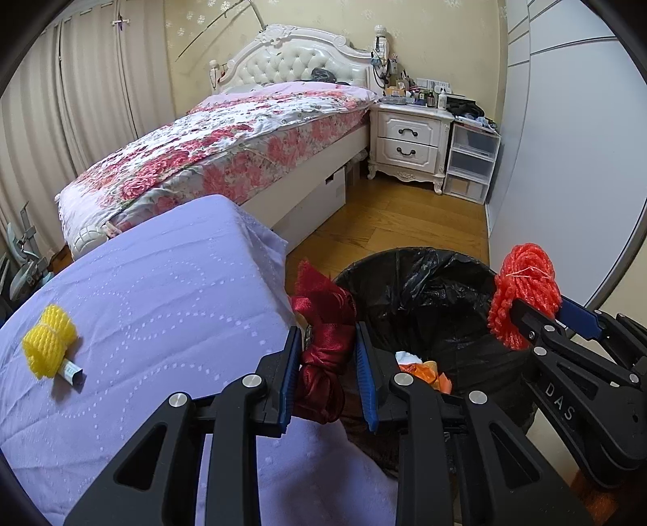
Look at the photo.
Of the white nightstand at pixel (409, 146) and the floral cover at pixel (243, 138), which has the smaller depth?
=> floral cover
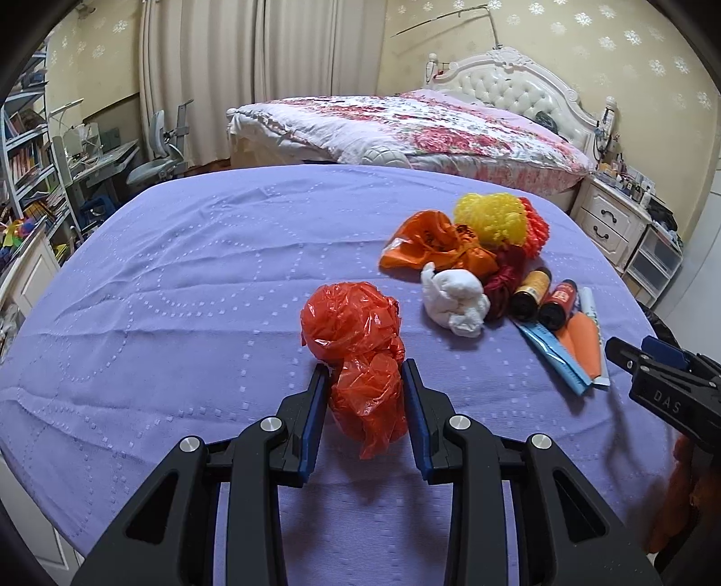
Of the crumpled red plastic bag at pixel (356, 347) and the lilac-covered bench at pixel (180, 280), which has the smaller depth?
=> crumpled red plastic bag
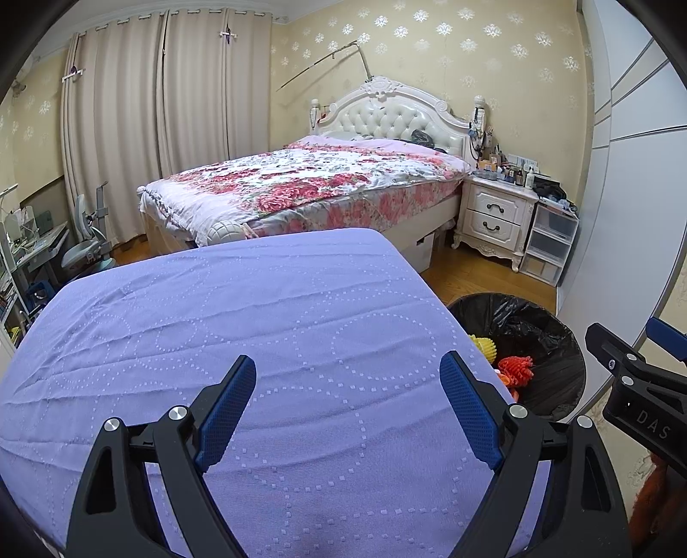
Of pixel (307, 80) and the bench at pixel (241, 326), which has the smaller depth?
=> bench at pixel (241, 326)
